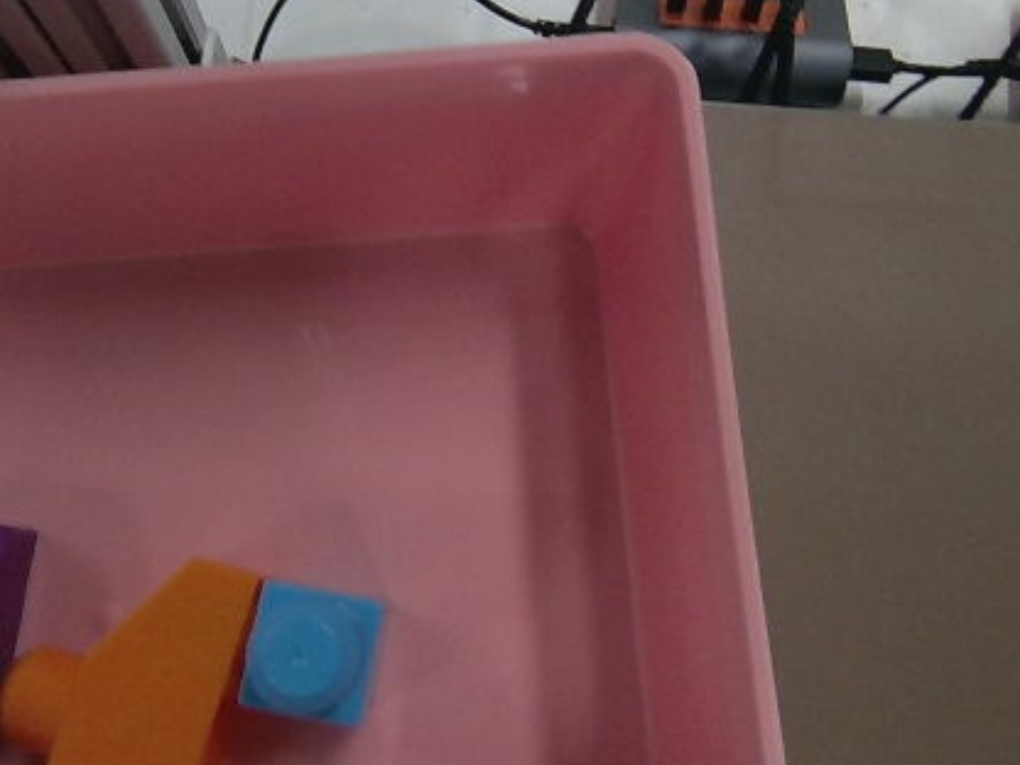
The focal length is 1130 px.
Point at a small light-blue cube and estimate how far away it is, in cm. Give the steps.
Position in the image: (315, 638)
Endpoints: (300, 718), (323, 590)
Size in pixels = sqrt((323 - 300)^2 + (718 - 590)^2) = 130 px
True size ≈ 3.1 cm
Depth = focal length * true size / size in pixels = 1130 * 3.1 / 130 = 26.9 cm
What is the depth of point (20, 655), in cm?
32.4
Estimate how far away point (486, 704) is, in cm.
31.8
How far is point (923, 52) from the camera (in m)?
0.48
